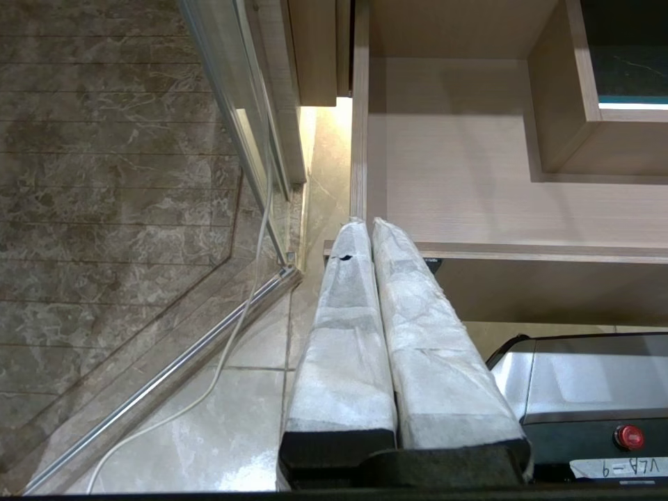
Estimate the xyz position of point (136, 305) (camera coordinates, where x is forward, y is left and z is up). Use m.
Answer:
(0.798, 0.356, -0.099)

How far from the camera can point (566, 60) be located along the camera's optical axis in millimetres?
568

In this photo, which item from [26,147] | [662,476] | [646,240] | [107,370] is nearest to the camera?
[662,476]

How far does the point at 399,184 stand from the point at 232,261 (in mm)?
375

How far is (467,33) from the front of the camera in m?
0.659

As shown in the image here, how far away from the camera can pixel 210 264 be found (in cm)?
84.2

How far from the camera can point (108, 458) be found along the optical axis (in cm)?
72.4

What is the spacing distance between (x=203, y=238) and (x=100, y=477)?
43.6 cm

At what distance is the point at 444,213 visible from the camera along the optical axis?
61.3cm

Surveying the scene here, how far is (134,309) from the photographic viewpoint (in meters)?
0.794

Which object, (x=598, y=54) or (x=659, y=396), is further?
(x=598, y=54)

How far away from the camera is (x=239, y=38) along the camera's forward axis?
0.460 metres

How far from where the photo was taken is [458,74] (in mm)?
697

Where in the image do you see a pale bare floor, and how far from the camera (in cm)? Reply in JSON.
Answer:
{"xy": [248, 420], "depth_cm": 75.0}

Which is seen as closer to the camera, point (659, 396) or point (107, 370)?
point (659, 396)

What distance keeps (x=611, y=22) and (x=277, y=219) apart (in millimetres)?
661

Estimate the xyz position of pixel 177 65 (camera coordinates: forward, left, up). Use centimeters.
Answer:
(101.7, 35.7, 41.5)

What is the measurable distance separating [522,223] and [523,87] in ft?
0.737
